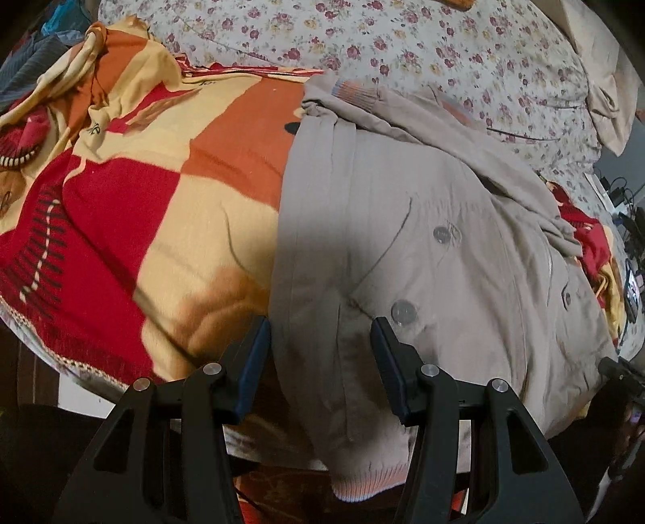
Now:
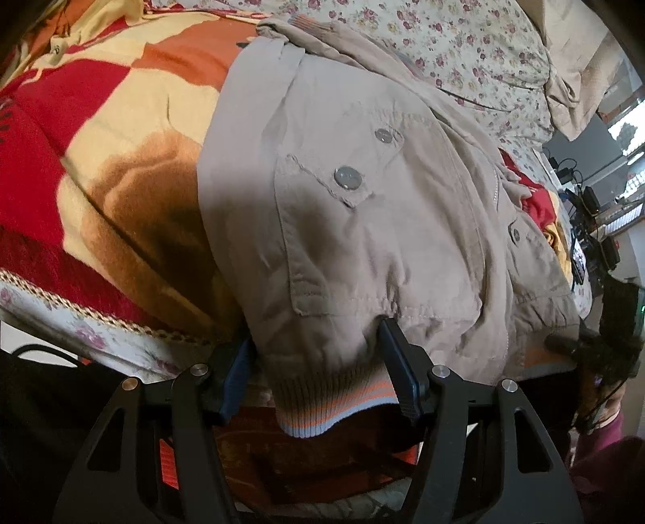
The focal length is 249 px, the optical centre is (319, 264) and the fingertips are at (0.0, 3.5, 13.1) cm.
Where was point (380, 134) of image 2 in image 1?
[438, 234]
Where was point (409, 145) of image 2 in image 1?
[466, 241]
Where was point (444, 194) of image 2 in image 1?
[497, 299]
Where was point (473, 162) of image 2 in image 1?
[528, 252]
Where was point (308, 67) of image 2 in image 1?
[362, 157]
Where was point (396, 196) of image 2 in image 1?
[448, 312]
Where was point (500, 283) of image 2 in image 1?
[540, 381]
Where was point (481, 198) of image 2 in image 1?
[533, 294]
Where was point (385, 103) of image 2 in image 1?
[443, 191]
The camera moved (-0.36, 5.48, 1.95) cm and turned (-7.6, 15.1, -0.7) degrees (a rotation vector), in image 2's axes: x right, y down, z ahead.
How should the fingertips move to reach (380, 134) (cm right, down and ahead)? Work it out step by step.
In image 1: (438, 234)
Lens distortion: too large to triangulate
Estimated depth ≈ 16.5 cm
Right of the camera ≈ 4.6 cm
Down from the camera ≈ -9.8 cm
From the fingertips = (right, down, depth) - fingertips = (4.6, -9.8, 16.5) - (0.0, 3.5, 13.1) = (4.6, -13.3, 3.4) cm
Is that point where the fingertips would close? no
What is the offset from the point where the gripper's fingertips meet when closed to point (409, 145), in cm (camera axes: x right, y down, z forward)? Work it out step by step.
In image 1: (466, 241)
Lens distortion: too large to triangulate
Estimated depth ≈ 16.8 cm
Right of the camera ≈ 7.0 cm
Down from the camera ≈ -9.2 cm
From the fingertips = (right, down, depth) - fingertips = (7.0, -9.2, 16.8) - (0.0, 3.5, 13.1) = (7.0, -12.7, 3.7) cm
Is that point where the fingertips would close? no
